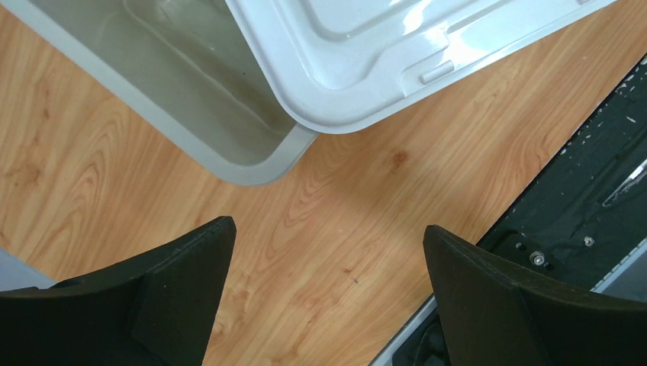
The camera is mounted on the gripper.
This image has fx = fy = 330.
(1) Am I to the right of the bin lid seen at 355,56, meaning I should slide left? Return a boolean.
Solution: false
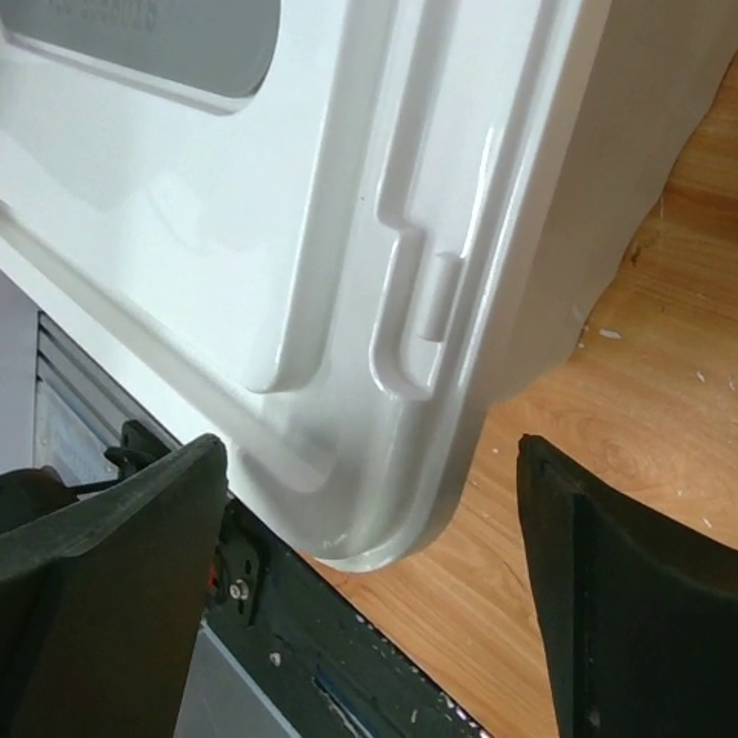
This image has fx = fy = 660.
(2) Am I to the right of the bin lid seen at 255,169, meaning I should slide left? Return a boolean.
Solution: true
